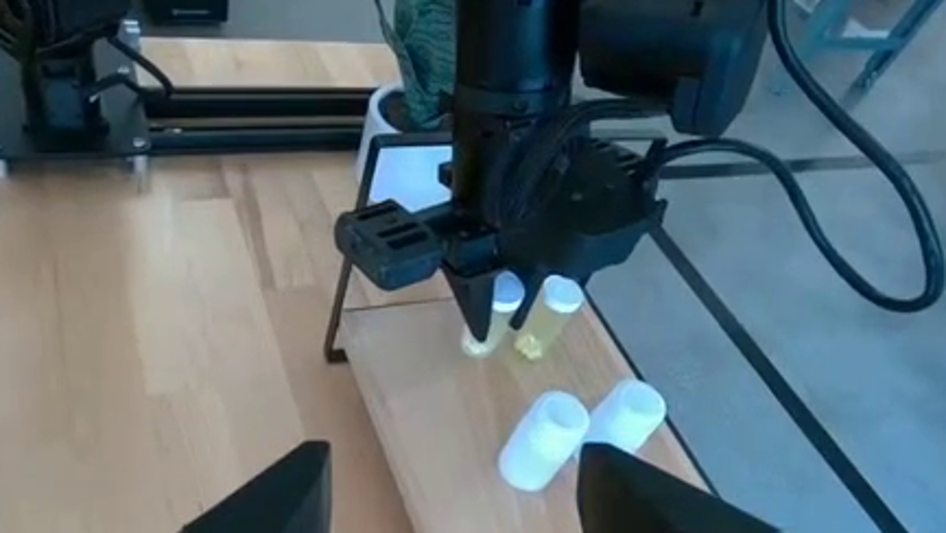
(1) Looking at the picture, are the fingertips to the right or to the left of the round white cap seen at (564, 298)?
Solution: Left
(2) Which horizontal way, in image terms, does the small yellowish bottle seen at (510, 302) need to be moved to align with the gripper?
Solution: Left
(3) So if the arm pushes the gripper 80 cm forward, do the fingertips end up past the round white cap seen at (564, 298) or not?
Solution: Yes
